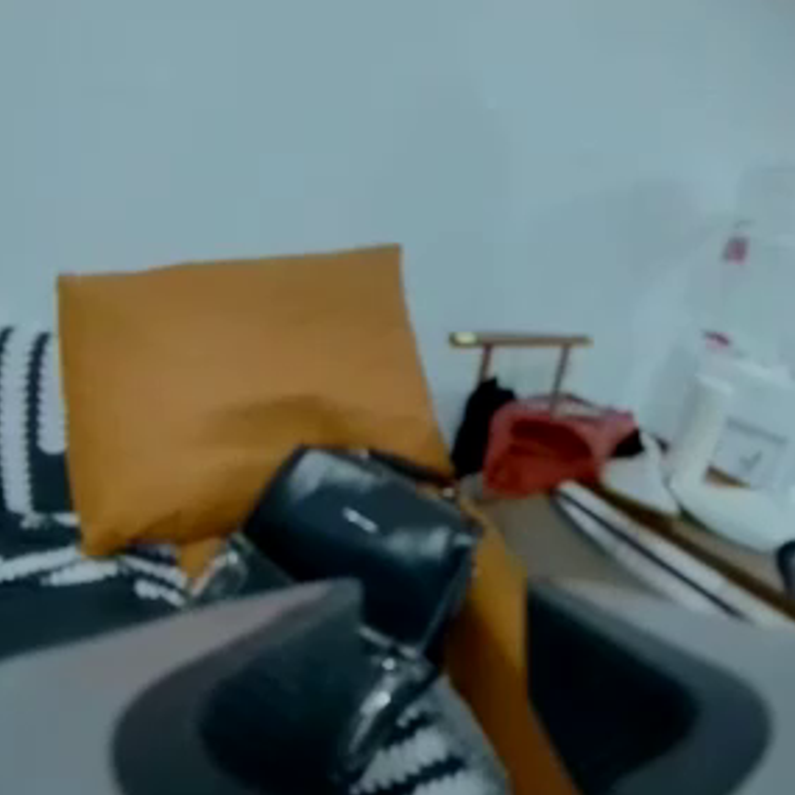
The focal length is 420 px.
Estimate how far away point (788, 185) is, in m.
0.750
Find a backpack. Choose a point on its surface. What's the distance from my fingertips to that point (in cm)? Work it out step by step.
Where the fingertips would meet: at (473, 571), depth ~ 11.0 cm
Backpack: at (352, 528), depth ~ 41.7 cm
Forward = object depth - fingertip depth = 41.7 - 11.0 = 30.7 cm
Right of the fingertips ~ -10.3 cm
Down from the fingertips ~ 10.2 cm
Distance = sqrt(forward**2 + right**2 + down**2) = sqrt(30.7**2 + (-10.3)**2 + 10.2**2) = 34.0 cm
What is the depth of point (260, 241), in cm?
60.2
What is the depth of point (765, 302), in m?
0.812
